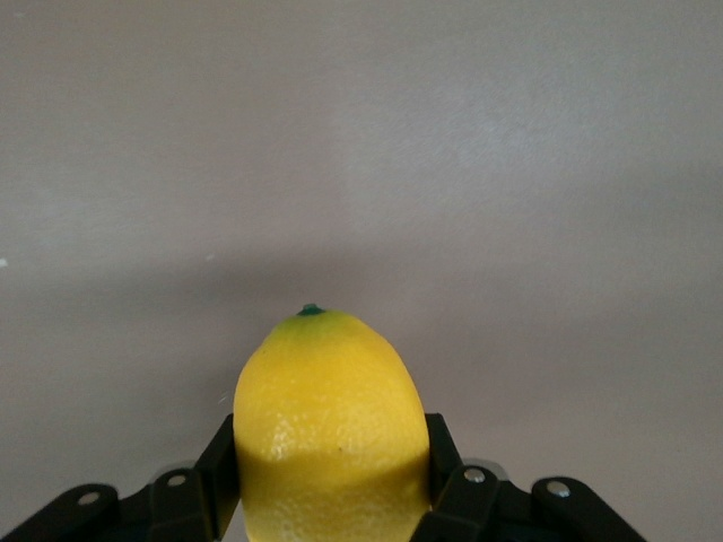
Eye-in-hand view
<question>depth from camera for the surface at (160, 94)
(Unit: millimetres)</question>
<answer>228 millimetres</answer>
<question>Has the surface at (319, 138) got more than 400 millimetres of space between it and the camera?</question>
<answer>no</answer>
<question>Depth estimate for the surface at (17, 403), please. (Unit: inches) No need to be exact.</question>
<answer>10 inches</answer>
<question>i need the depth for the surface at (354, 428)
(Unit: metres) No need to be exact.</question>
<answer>0.11 metres</answer>
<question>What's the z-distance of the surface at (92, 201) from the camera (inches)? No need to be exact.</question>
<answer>9 inches</answer>
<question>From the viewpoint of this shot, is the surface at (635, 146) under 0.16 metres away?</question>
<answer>no</answer>
